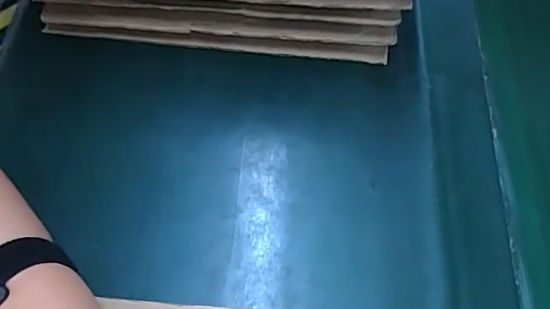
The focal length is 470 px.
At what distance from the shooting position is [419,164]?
375mm

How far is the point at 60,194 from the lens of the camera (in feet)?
1.143

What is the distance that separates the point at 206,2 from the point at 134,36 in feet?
0.262

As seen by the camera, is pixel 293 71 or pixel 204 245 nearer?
pixel 204 245

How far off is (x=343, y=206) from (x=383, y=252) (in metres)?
0.045

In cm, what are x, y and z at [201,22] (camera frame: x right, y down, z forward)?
(-6.0, -10.7, 40.6)

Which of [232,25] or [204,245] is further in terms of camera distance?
[232,25]

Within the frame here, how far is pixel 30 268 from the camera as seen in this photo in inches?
10.00

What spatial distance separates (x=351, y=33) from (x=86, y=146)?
23.2cm

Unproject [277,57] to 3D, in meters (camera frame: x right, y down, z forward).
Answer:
(0.002, -0.082, 0.423)

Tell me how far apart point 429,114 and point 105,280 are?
0.921ft

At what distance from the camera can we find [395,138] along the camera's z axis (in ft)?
1.254

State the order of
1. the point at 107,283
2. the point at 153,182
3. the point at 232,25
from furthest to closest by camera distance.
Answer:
the point at 232,25, the point at 153,182, the point at 107,283

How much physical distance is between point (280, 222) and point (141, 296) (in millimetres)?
111

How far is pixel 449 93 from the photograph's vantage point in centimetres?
40.6

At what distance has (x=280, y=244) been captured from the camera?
0.337 meters

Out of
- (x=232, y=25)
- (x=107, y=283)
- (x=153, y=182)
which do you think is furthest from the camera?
(x=232, y=25)

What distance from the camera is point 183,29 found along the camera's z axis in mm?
414

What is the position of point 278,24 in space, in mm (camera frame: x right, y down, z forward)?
(3, -104, 401)

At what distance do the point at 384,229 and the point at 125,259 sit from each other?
0.187 m

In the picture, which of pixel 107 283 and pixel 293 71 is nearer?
pixel 107 283

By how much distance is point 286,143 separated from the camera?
0.382 metres

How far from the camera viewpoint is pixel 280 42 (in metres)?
0.416
